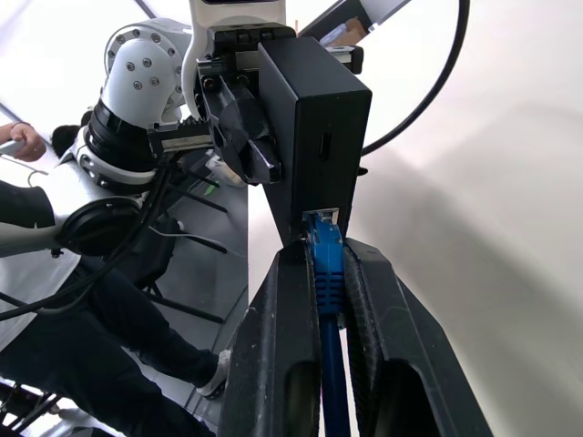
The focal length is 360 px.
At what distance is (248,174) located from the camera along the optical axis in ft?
0.390

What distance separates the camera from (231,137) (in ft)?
0.379

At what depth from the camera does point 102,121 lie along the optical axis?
0.253 m

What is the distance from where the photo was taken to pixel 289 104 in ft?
0.292

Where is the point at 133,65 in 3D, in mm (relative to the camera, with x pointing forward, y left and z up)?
(232, 100, 100)

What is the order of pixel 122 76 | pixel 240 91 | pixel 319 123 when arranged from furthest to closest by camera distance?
pixel 122 76, pixel 240 91, pixel 319 123

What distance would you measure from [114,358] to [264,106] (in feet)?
3.276

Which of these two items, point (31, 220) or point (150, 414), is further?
point (150, 414)

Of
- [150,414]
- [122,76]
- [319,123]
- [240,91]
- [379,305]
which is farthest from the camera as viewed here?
[150,414]

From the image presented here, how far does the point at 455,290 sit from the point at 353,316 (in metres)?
0.147

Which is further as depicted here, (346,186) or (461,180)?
(461,180)

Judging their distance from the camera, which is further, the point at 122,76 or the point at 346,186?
the point at 122,76

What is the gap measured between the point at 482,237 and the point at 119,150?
0.822 feet

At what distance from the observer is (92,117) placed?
0.260 meters

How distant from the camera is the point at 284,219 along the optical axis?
11.5cm

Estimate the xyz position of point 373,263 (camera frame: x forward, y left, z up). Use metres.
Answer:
(0.077, -0.018, -0.010)

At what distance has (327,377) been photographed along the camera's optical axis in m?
0.075

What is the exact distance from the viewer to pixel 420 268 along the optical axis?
218mm

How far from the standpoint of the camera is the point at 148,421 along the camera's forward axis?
37.00 inches

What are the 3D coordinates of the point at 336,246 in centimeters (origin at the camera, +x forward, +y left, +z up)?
(8.8, -1.2, -0.7)

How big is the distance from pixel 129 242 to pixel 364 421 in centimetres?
28.1

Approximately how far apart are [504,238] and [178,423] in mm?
1055

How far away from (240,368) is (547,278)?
171mm
